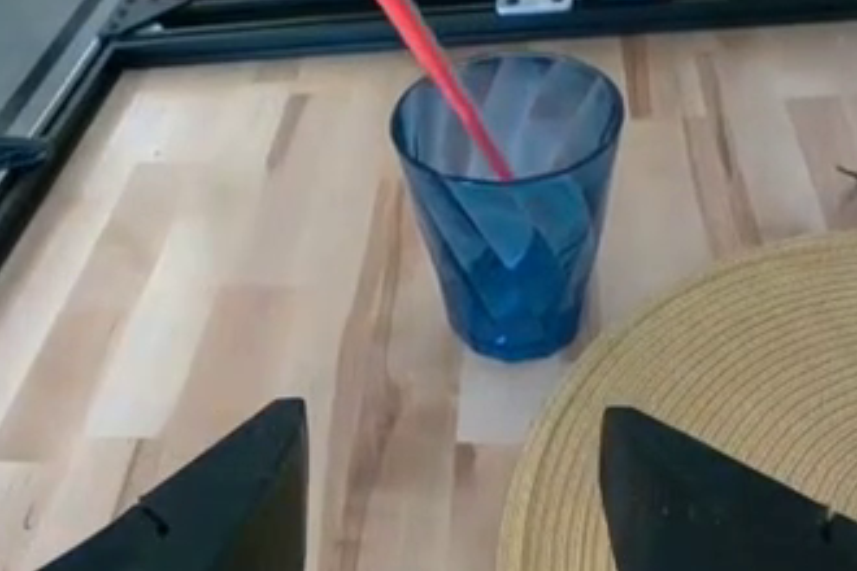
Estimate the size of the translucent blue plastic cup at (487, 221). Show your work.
Physical span ~ 12.9 cm
Edge pixels: (464, 340), (520, 52)
Span in pixels = sqrt((520 - 464)**2 + (340 - 52)**2) = 293 px
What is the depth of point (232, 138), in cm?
54.5
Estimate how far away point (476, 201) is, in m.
0.309
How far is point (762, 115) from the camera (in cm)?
48.0
